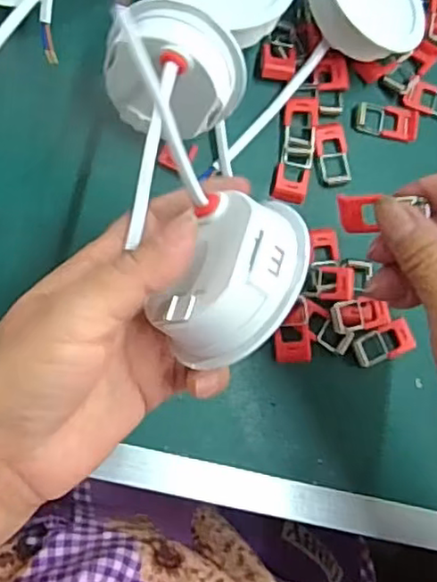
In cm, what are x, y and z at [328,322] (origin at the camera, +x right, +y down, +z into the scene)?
(5.9, 1.7, 35.5)

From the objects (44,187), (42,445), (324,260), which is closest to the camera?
(42,445)

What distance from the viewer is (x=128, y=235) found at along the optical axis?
250mm

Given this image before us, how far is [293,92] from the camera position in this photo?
0.362m

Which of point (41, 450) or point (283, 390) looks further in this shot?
point (283, 390)

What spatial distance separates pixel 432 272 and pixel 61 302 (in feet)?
0.460

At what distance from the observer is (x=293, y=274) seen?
227 millimetres

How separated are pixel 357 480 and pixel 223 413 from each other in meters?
0.082

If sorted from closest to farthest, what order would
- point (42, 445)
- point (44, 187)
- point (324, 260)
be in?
point (42, 445), point (44, 187), point (324, 260)

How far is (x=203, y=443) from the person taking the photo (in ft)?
1.117

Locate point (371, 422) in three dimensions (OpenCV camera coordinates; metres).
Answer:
(0.082, 0.072, 0.361)

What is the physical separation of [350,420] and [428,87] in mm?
200

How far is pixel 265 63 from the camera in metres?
0.360

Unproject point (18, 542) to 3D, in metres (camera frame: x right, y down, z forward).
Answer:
(-0.121, 0.151, 0.371)

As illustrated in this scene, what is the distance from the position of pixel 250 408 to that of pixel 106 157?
158 millimetres

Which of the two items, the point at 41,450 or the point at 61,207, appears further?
the point at 61,207

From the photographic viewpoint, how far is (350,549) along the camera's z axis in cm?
49.1

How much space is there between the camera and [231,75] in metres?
0.306

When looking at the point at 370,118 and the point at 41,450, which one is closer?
the point at 41,450

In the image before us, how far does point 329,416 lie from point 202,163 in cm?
15.6

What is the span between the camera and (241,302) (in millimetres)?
221

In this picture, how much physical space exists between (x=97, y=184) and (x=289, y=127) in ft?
0.375

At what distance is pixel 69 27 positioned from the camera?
0.339 metres
